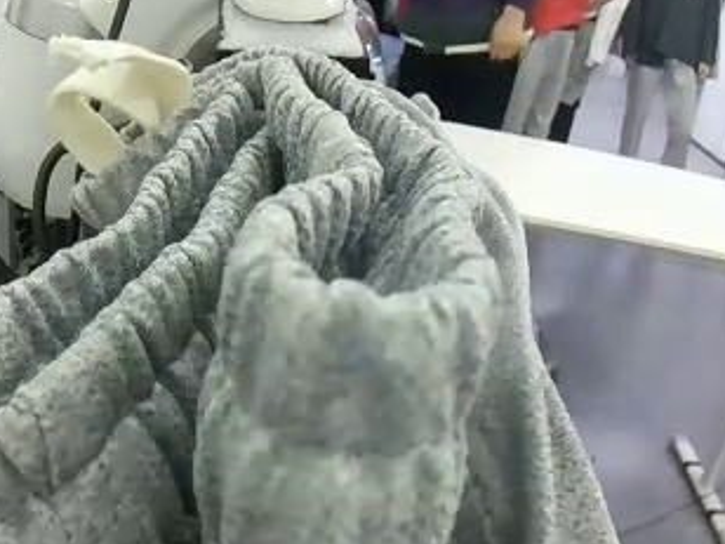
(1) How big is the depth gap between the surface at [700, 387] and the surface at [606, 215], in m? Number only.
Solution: 1.12
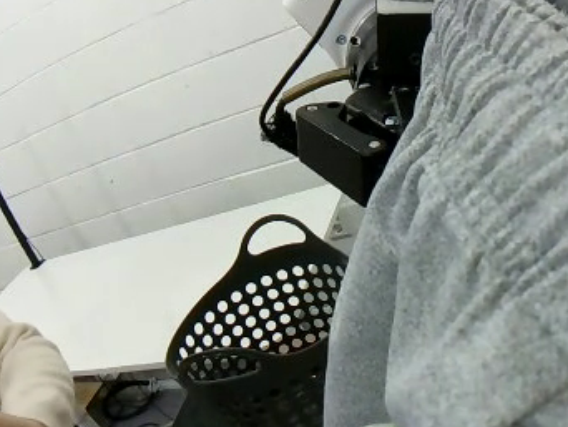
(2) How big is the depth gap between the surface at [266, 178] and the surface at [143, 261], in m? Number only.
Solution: 0.41
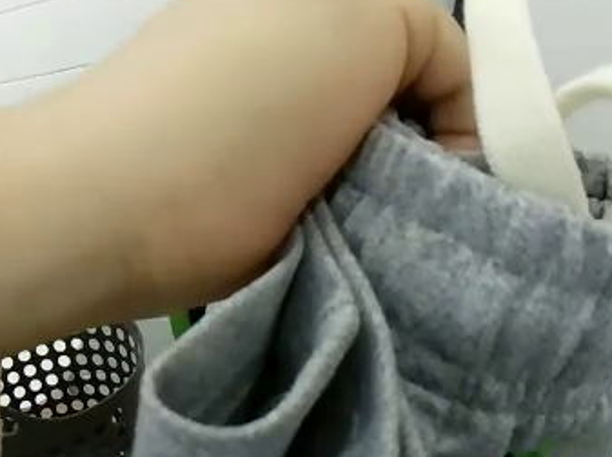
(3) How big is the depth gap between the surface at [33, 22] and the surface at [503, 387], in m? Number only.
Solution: 1.45
